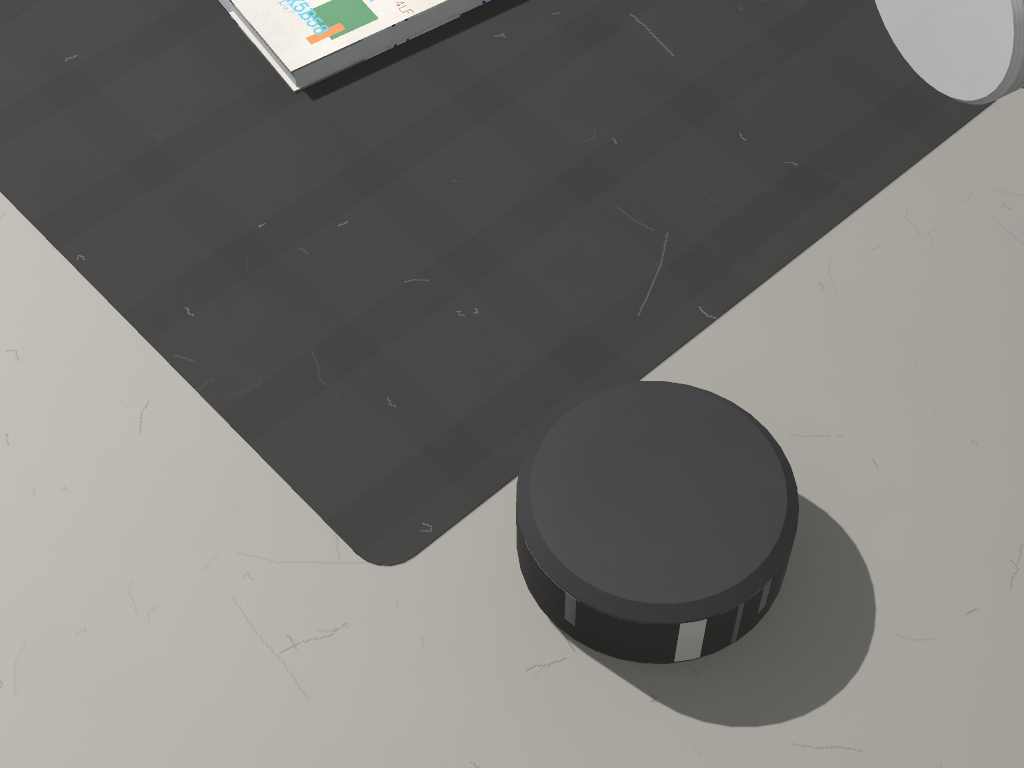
What's the z-distance of the can at (655, 521) from the camera? Answer: Around 481 millimetres
Quick sanity check: pixel (555, 474) more than 400 millimetres out from the camera? Yes or no? Answer: Yes
Determine the distance from the can at (655, 521) to pixel (726, 310). Answer: Around 115 millimetres
Work out which of pixel (53, 185) and pixel (685, 442) is closer to the camera. Answer: Pixel (685, 442)
Determine whether pixel (403, 189) is located at a distance greater than 300 millimetres from the camera. Yes or no? Answer: Yes
Looking at this photo, what's the depth of pixel (726, 310)? Answer: Around 570 millimetres
What depth does the camera see pixel (598, 587) at? Answer: Around 469 millimetres
